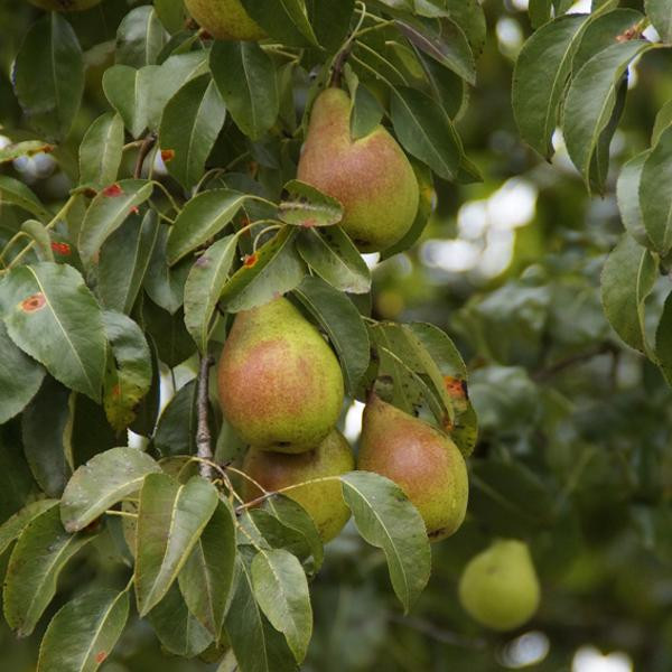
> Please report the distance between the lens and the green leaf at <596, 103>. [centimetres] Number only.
126.9
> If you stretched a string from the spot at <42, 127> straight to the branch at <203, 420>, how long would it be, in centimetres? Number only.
37.1
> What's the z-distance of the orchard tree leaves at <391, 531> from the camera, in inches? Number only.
48.2
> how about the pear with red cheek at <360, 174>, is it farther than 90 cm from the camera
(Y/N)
Y
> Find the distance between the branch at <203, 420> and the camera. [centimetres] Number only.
127.3
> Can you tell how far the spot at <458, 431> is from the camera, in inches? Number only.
54.4
